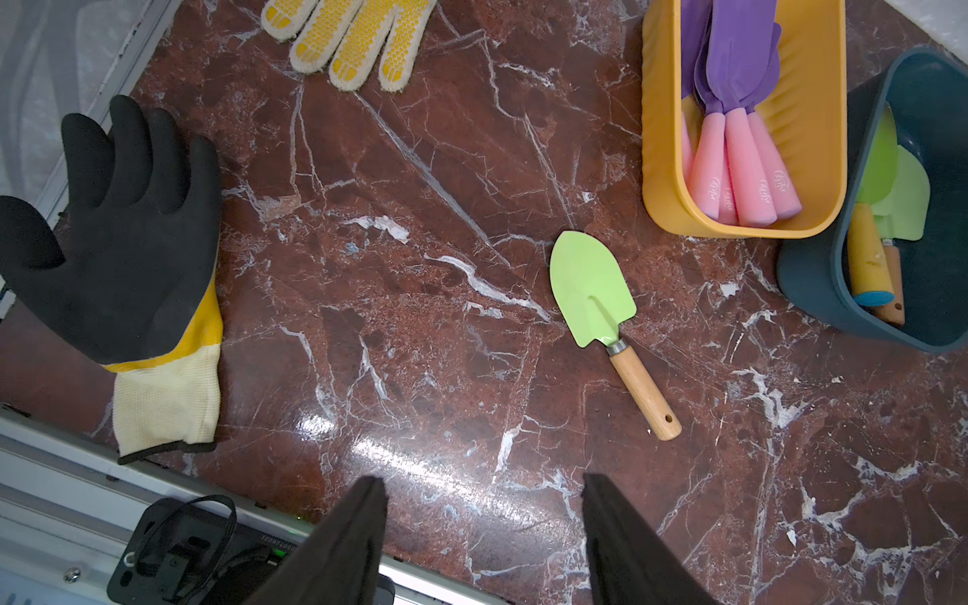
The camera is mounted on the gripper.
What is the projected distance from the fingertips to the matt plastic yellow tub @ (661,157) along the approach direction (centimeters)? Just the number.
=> 24.7
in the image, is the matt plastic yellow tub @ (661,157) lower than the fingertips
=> no
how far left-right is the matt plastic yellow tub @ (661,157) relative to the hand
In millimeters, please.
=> 153 to the right
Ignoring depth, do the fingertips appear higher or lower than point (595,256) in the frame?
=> lower
